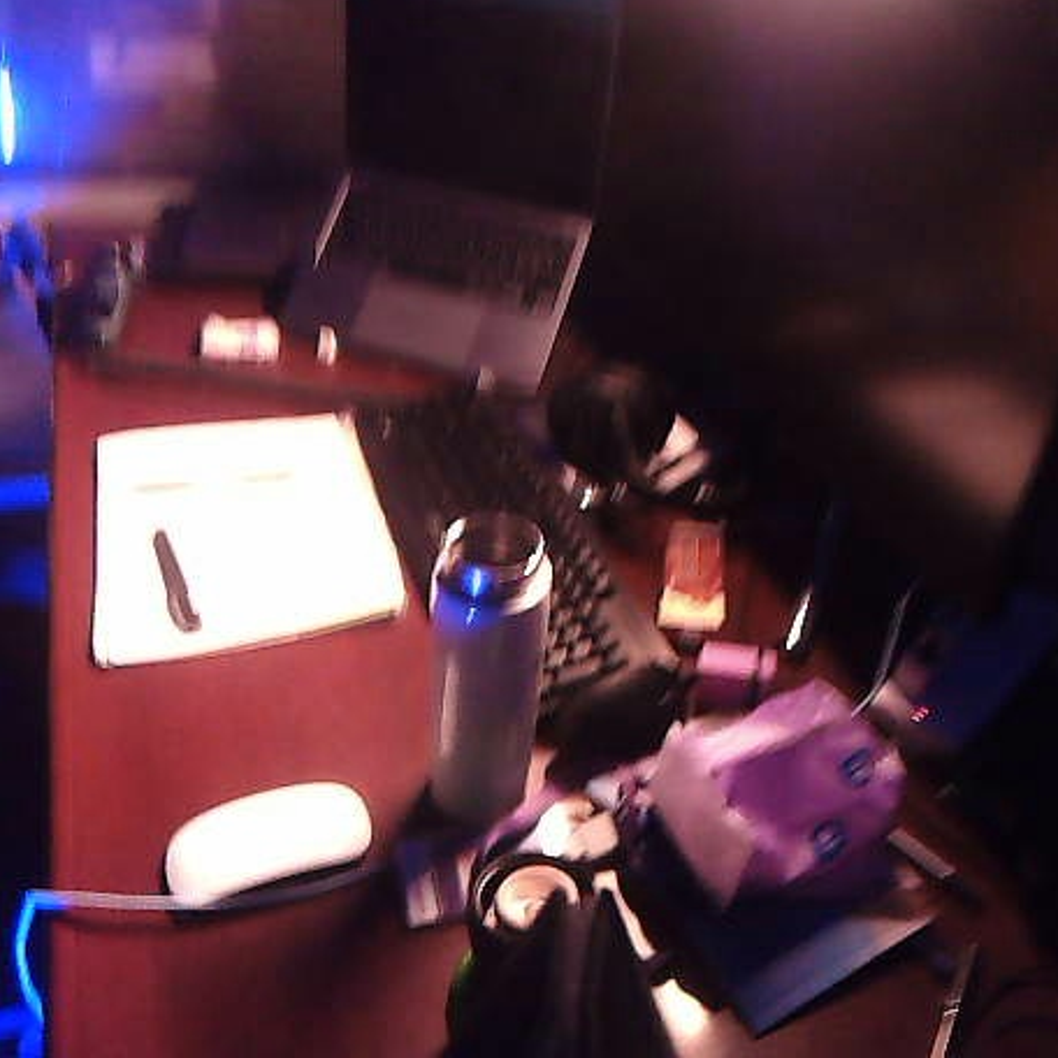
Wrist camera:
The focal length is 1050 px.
### longest dimension the keyboard at (416,233)
(Unit: millimetres) No need to be exact. Say it as you would aloud.
two hundred seventy-three millimetres

### What's the camera depth reading for the white mouse? (Unit: millimetres) No need to be exact. Say it as you would aloud.
six hundred thirty-five millimetres

### the keyboard at (416,233) how wide
(Unit: millimetres) No need to be exact. Say it as you would aloud.
eighty-nine millimetres

### Estimate the real-world distance between the white mouse at (256,838) and the keyboard at (416,233). (Unit: millimetres) No need to be exact. Say it as you would aloud.
seven hundred fifty-seven millimetres

